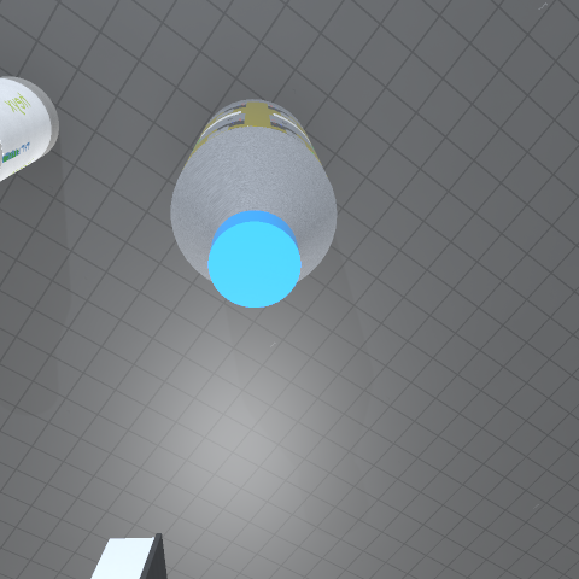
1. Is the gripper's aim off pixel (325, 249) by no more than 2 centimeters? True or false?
false
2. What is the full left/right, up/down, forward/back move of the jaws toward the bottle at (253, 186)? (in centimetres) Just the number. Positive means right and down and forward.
-3.4, -6.2, 11.5
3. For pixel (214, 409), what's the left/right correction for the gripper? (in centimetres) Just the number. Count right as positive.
-8.5
